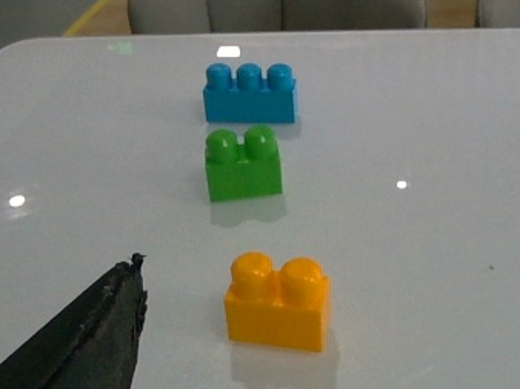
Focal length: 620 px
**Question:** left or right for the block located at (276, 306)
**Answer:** left

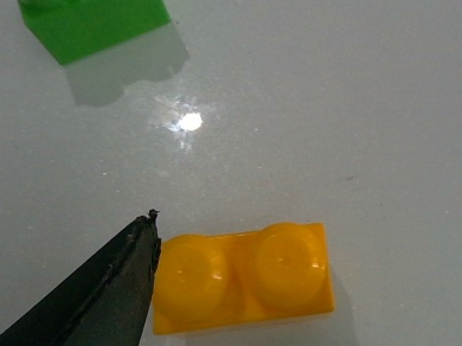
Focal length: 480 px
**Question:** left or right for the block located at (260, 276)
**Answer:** left

